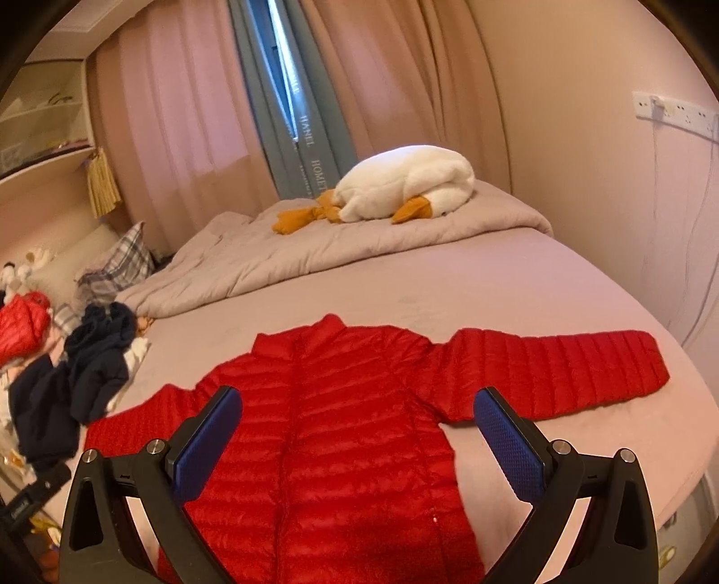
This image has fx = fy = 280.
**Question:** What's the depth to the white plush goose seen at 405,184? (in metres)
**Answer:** It's about 0.77 m away.

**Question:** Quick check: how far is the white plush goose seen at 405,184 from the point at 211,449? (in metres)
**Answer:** Estimated: 0.83 m.

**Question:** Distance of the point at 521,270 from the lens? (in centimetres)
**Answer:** Maybe 55 cm.

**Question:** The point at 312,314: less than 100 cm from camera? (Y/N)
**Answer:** Y

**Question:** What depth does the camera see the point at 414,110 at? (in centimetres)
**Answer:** Its depth is about 114 cm.

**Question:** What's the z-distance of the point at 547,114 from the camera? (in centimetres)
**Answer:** 78 cm or so.

